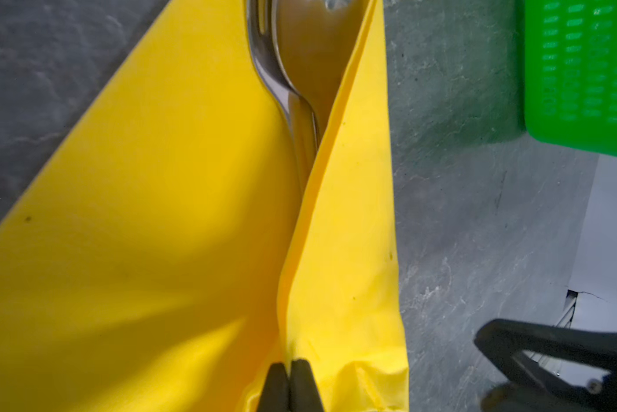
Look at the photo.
For alignment with the spoon at 317,8, would you move the gripper left or right?
[a] right
[b] left
[a]
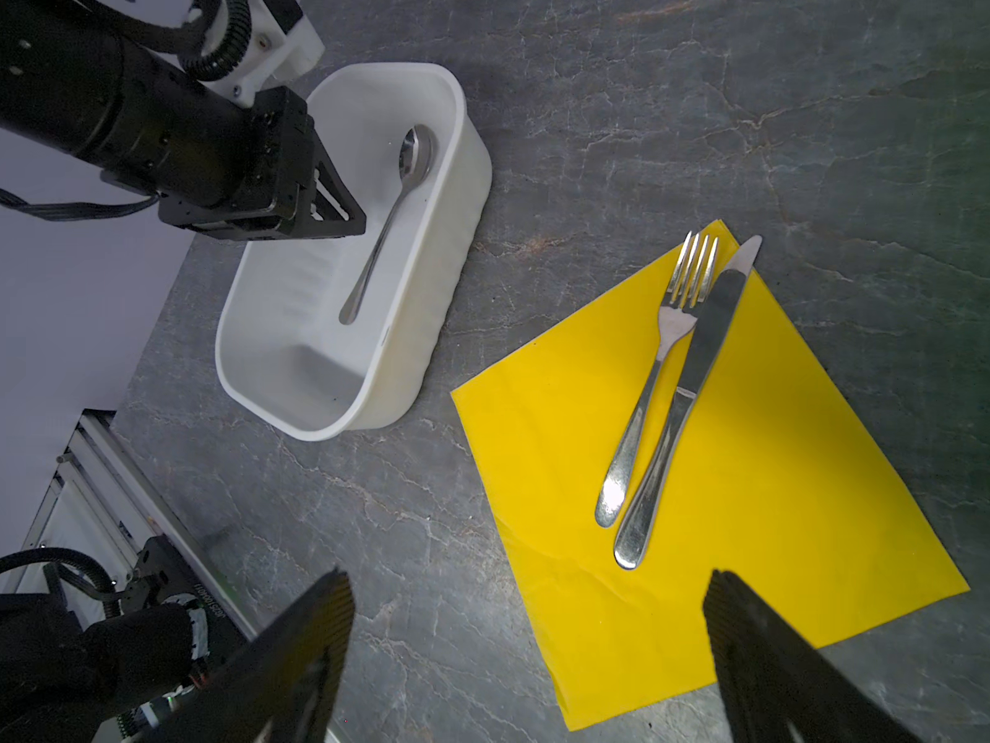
For alignment with the knife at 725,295, would you move the gripper left or right?
[a] left
[b] right
[b]
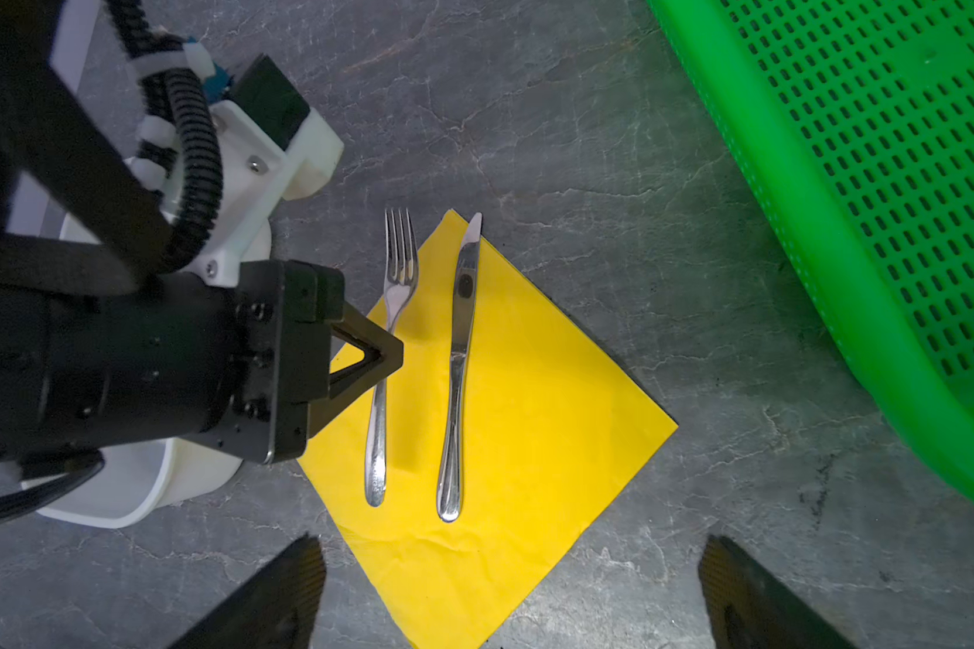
For alignment with the knife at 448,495, would you move the gripper left or right?
[a] left
[b] right
[a]
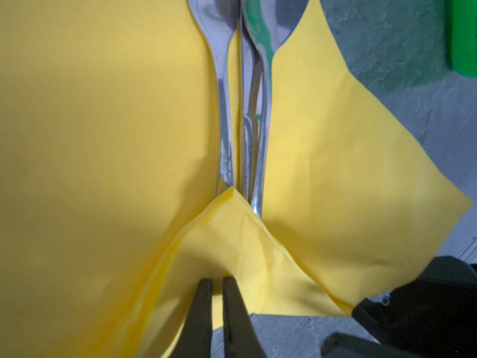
For alignment with the spoon at 272,18, would you move the gripper left or right?
[a] right
[b] left
[a]
